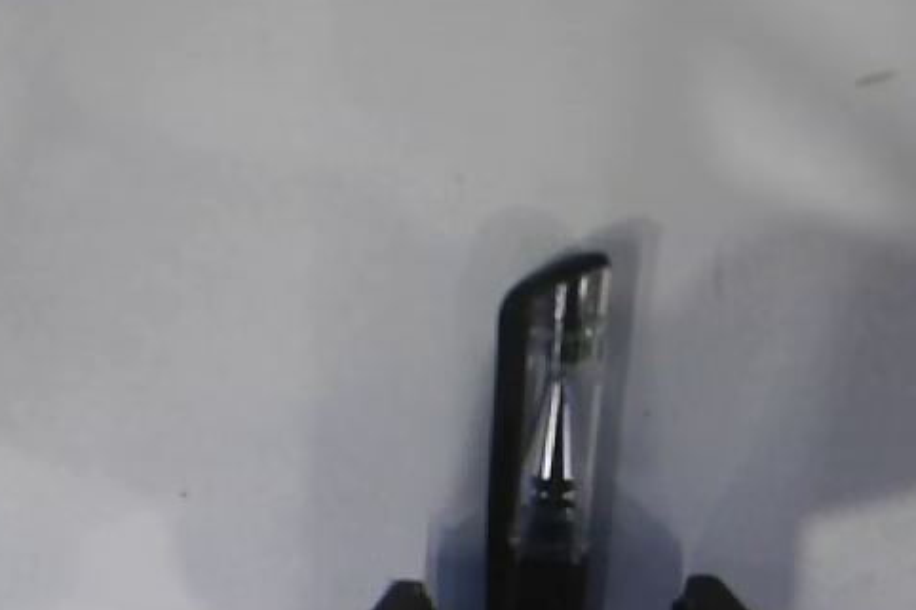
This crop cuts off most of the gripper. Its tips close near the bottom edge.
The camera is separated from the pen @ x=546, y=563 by 0.117 metres.
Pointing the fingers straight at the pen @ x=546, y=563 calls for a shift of 0.000 metres right and 0.007 metres up.
